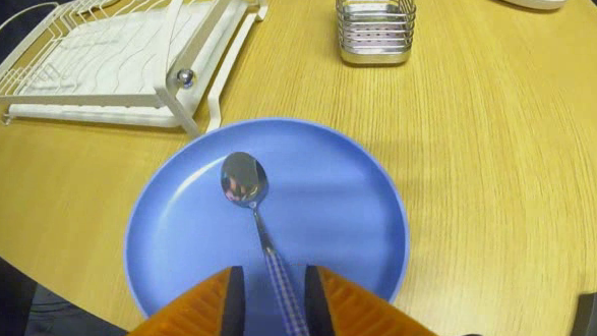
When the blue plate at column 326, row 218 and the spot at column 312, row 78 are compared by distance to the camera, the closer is the blue plate at column 326, row 218.
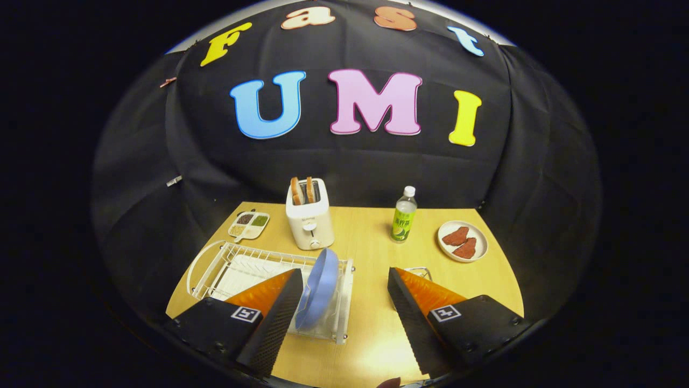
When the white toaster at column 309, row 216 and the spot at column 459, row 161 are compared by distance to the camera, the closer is the white toaster at column 309, row 216.
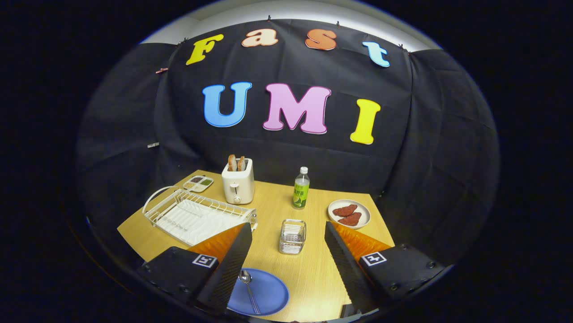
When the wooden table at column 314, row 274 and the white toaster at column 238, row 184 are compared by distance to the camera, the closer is the wooden table.
